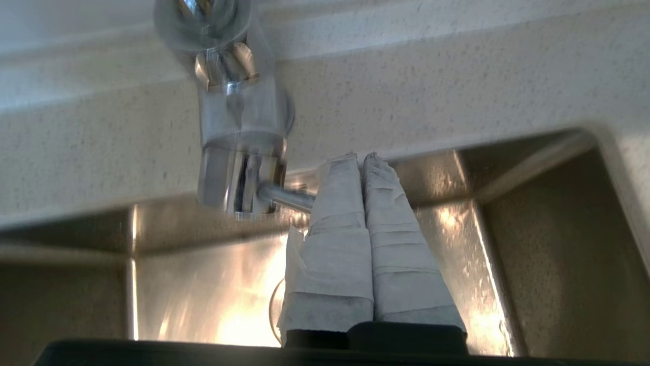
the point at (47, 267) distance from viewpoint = 11.7 in
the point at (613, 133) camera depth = 8.3 in
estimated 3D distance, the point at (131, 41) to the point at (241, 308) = 12.4 in
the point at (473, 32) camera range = 9.1 in
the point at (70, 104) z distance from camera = 9.0 in
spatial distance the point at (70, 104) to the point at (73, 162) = 1.7 in
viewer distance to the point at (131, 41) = 8.2 in
